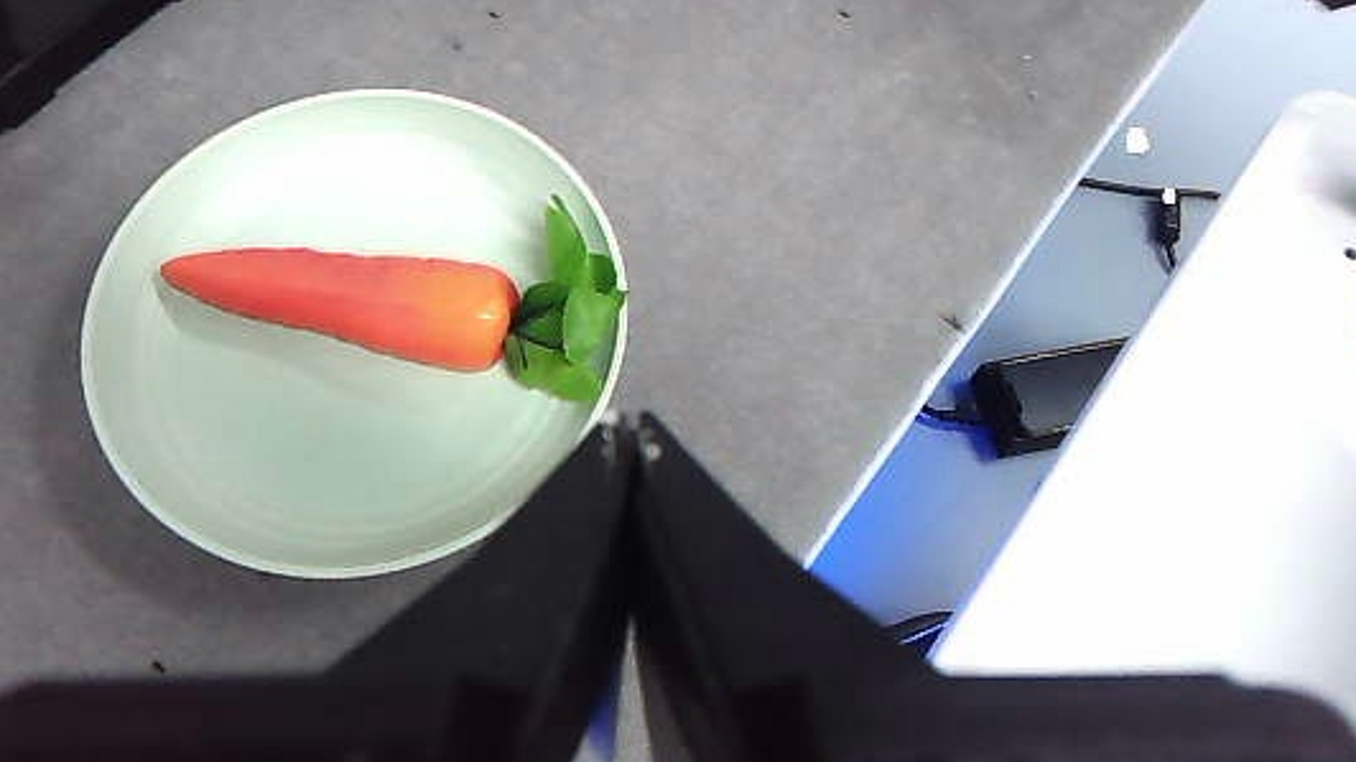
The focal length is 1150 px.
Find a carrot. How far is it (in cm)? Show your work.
Position in the image: (437, 312)
Opposite edges: (174, 258), (511, 326)
Size in pixels = sqrt((511 - 174)**2 + (326 - 258)**2) = 344 px
Actual size ~ 13.7 cm
Distance from the camera = focal length * actual size / size in pixels = 1150 * 13.7 / 344 = 45.8 cm
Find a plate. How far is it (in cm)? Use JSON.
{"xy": [307, 457], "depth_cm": 43.4}
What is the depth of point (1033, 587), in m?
0.424
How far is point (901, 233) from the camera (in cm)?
49.2
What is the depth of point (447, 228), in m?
0.480
